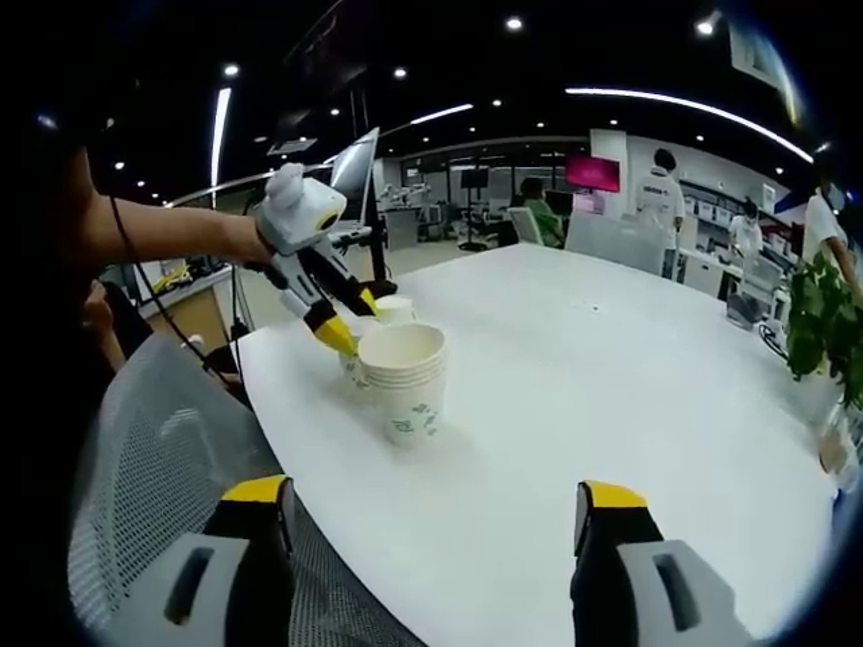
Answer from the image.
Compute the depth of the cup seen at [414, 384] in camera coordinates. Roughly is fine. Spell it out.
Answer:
Twenty-three centimetres.
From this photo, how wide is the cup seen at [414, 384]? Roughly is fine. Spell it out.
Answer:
Six centimetres.
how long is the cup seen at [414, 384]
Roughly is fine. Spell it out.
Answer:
Twelve centimetres.
